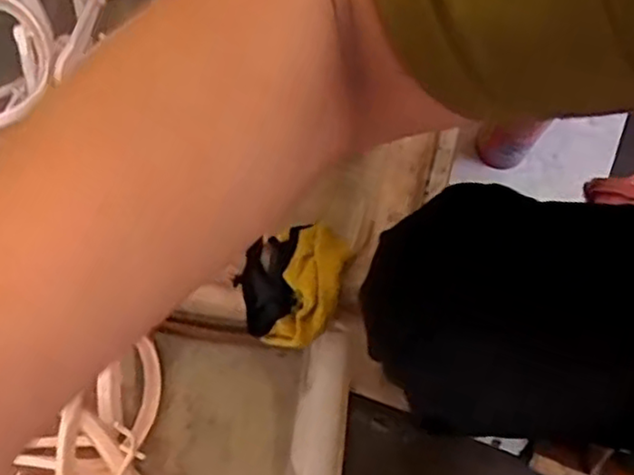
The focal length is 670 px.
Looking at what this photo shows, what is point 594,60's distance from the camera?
0.178 metres

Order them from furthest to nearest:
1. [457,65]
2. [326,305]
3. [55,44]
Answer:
[55,44] > [326,305] > [457,65]

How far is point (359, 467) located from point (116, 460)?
274 millimetres

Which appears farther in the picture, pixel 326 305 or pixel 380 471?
pixel 380 471

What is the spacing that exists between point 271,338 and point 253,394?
25.2cm

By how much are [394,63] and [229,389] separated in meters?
0.651

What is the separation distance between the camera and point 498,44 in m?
0.184

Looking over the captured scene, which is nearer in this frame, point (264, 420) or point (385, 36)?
point (385, 36)

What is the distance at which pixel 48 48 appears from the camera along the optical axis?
2.435ft

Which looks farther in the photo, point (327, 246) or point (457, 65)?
point (327, 246)

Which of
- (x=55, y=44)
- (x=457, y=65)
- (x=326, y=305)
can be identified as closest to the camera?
(x=457, y=65)

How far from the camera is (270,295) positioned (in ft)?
1.837

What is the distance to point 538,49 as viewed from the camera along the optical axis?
0.592ft

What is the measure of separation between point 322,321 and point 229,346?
286 millimetres

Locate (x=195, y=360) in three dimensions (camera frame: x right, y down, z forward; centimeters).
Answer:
(-14.4, 14.6, 80.0)

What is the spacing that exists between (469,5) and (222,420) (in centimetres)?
70.4

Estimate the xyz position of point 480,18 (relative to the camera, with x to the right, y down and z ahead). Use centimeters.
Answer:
(4.4, -5.9, 18.1)

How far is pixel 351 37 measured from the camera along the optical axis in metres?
0.208

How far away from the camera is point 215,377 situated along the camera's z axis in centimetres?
80.5

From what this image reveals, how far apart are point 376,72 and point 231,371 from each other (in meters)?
0.636

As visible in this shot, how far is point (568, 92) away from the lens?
196 mm

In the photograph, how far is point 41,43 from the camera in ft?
2.429

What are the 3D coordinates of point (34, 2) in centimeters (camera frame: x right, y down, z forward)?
(-31.6, -26.3, 75.8)
